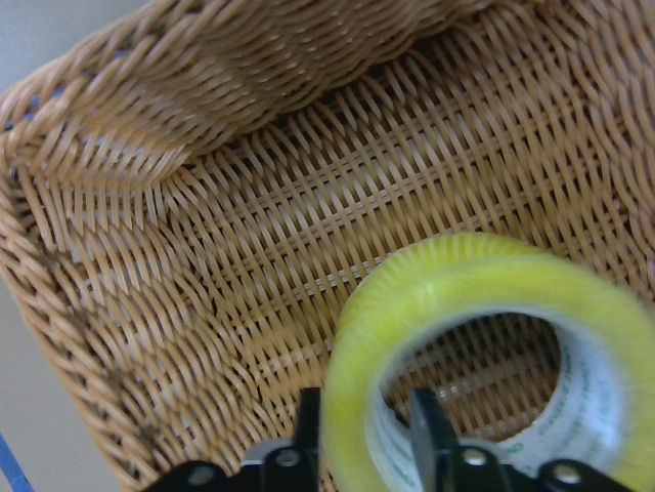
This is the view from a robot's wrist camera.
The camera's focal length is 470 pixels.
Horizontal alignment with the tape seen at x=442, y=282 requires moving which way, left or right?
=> right
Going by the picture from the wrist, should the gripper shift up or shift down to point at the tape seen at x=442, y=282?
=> up
